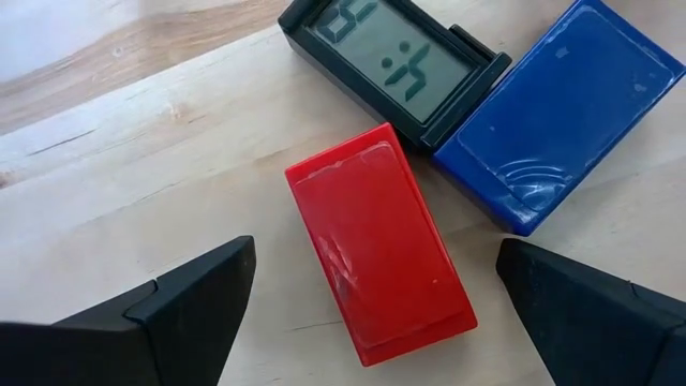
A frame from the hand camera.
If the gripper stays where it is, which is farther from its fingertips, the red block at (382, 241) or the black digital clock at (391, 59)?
The black digital clock
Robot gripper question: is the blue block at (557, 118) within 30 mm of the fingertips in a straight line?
No
